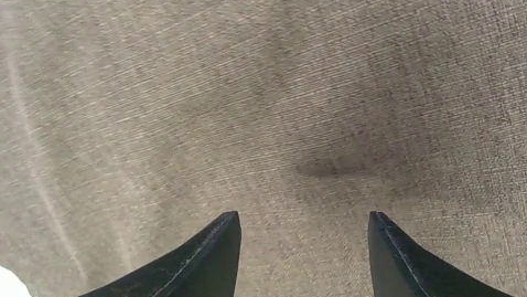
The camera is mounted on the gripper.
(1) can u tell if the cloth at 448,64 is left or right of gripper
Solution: right
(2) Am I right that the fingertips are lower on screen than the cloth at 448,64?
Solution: yes
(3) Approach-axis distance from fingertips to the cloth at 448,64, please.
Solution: 26 millimetres
